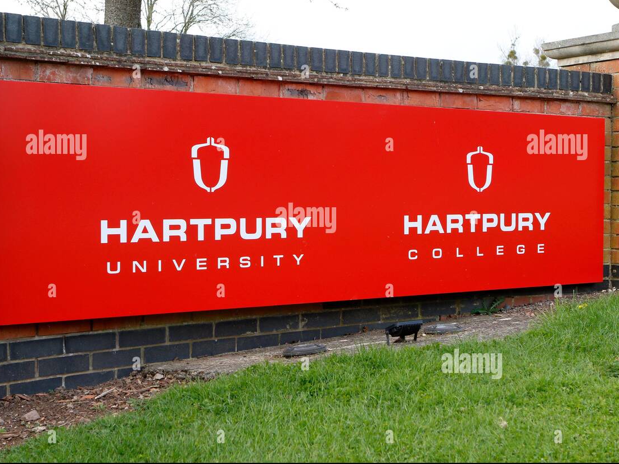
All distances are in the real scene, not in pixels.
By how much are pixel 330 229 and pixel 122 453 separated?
133 inches

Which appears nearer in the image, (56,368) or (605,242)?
(56,368)

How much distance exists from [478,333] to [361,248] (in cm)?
135

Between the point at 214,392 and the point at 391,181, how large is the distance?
318cm

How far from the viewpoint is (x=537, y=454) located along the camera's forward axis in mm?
4292

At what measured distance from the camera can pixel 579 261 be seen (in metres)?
9.28

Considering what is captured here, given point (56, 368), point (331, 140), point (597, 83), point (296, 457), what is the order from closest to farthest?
1. point (296, 457)
2. point (56, 368)
3. point (331, 140)
4. point (597, 83)

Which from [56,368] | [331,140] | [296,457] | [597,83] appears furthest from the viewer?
[597,83]

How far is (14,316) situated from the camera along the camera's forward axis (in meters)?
5.93

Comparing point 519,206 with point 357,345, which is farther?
point 519,206

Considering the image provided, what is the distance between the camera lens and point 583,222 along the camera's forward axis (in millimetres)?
9291

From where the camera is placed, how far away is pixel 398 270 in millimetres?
7874

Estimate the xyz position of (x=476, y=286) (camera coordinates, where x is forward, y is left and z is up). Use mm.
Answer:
(8422, -1769, -581)

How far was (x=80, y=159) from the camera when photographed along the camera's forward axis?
6.20 meters

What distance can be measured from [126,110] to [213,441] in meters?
2.98

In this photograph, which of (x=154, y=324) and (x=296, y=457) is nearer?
(x=296, y=457)

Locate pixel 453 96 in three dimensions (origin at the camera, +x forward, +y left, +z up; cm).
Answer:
(835, -151, 141)

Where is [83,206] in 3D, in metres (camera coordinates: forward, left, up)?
(6.22, 1.77, 0.20)

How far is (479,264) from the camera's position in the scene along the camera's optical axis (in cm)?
843

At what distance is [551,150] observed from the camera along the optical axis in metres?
8.97

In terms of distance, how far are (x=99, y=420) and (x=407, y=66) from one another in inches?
185

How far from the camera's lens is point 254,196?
7.03m

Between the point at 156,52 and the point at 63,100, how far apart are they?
3.07 feet
